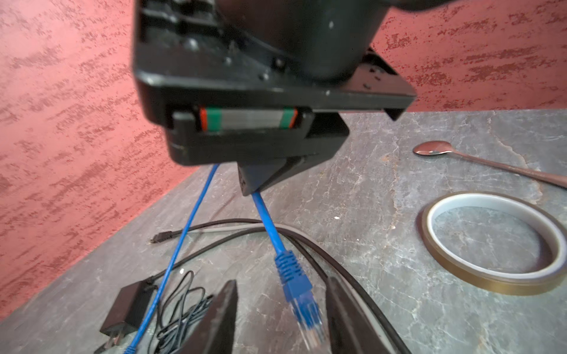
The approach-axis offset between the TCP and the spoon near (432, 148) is 8 inches.
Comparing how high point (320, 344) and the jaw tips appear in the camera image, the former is lower.
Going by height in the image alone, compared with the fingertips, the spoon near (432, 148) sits higher.
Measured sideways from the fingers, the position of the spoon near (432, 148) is 8 inches to the right.
